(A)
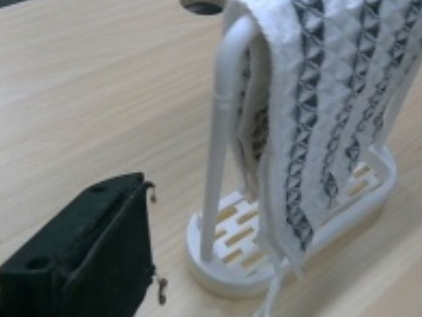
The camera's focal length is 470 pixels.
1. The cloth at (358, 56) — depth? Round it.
About 19 centimetres.
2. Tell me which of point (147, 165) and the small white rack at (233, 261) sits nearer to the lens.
The small white rack at (233, 261).
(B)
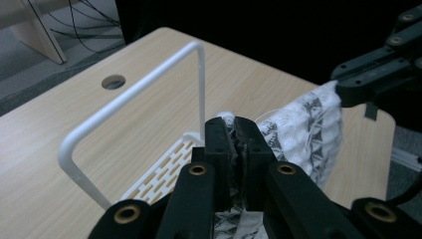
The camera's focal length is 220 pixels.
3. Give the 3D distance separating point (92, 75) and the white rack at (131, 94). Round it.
About 38 centimetres.
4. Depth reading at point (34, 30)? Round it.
About 135 centimetres.
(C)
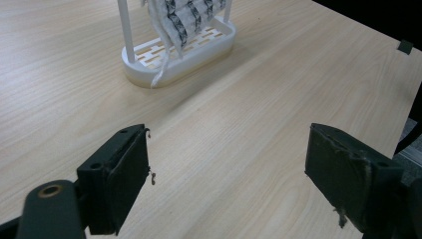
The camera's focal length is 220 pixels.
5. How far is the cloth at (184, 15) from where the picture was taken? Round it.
About 21 centimetres.
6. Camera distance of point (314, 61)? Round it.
About 34 centimetres.
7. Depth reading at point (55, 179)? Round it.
About 17 centimetres.
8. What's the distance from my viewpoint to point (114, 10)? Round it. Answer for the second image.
About 193 centimetres.
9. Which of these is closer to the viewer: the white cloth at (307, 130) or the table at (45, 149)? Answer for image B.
The white cloth.
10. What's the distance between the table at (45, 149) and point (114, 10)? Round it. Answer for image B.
About 199 centimetres.
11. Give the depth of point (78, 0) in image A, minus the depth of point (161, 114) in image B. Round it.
8 centimetres.
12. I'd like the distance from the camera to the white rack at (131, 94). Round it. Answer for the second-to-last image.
About 15 centimetres.
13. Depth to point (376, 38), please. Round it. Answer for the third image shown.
About 42 centimetres.
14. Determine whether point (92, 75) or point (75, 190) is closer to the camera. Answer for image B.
Point (75, 190).
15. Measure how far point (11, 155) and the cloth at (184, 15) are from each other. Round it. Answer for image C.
About 20 centimetres.
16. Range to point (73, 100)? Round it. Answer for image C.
About 22 centimetres.
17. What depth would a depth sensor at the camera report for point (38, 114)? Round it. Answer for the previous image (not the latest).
About 39 centimetres.
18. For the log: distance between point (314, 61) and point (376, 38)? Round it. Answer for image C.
About 19 centimetres.
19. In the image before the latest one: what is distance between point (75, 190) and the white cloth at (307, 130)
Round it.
About 32 centimetres.
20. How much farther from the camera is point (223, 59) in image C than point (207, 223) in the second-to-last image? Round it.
26 centimetres.
